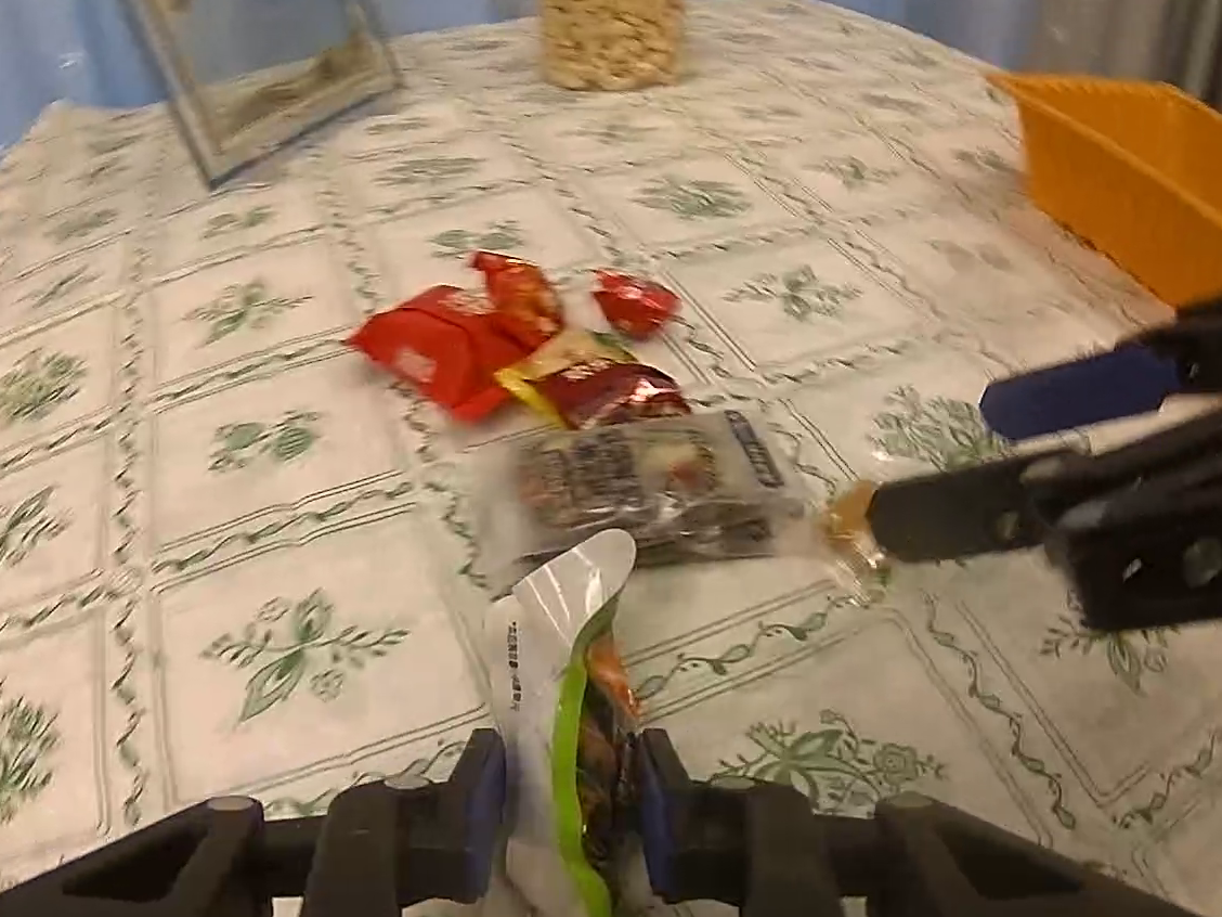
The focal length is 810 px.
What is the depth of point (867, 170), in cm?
36.7
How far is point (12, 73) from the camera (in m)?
0.50
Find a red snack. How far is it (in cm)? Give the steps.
Pixel: (633, 302)
Edge pixels: (594, 296), (672, 318)
Apparent size = √((672 - 594)² + (318 - 296)²) = 81 px
Real size ≈ 2.8 cm
Distance = focal length × real size / apparent size = 810 × 2.8 / 81 = 28.0 cm
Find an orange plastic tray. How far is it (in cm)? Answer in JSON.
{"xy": [1168, 185], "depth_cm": 24.6}
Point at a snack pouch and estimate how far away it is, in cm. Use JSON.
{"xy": [560, 695], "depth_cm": 14.2}
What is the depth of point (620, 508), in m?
0.20
